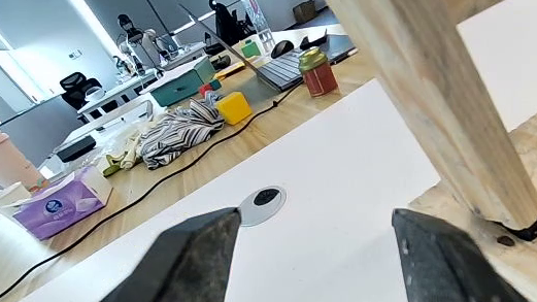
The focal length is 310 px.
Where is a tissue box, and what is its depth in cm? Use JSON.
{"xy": [55, 208], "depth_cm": 55.1}
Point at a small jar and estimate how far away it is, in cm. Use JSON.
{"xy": [315, 70], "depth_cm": 52.7}
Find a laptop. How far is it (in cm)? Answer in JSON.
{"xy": [291, 77], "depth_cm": 68.8}
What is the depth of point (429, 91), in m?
0.114
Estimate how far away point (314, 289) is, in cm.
21.7
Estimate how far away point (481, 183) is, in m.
0.135
